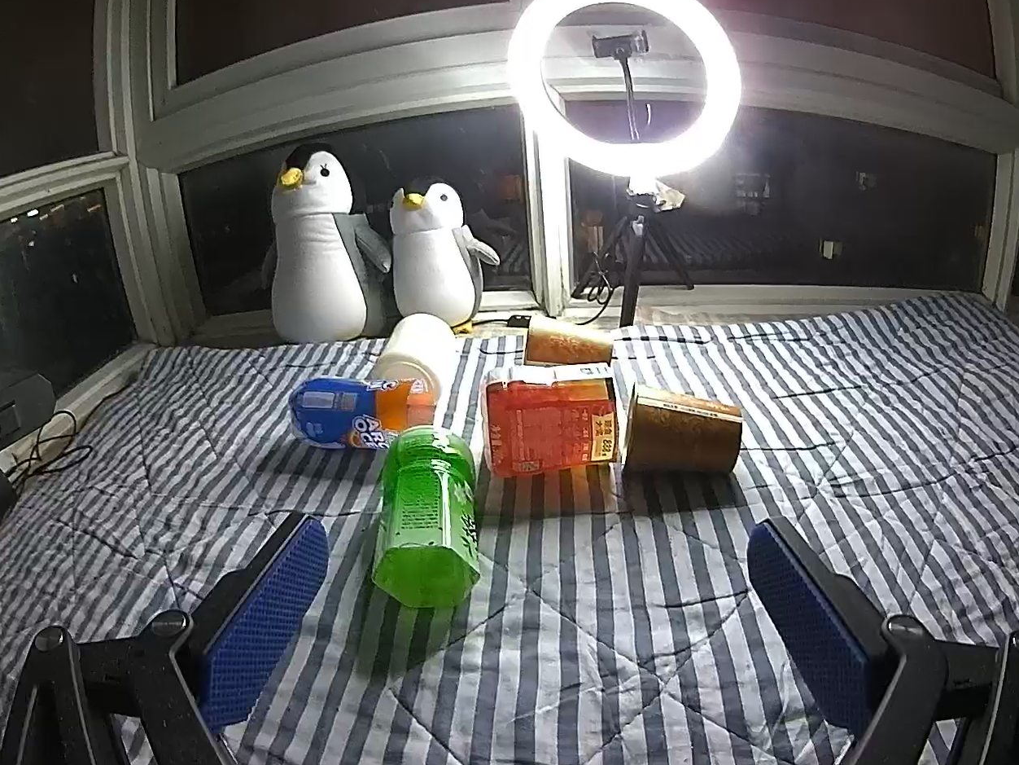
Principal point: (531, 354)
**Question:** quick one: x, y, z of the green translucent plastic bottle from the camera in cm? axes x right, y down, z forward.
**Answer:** (-6.0, 9.8, 26.2)

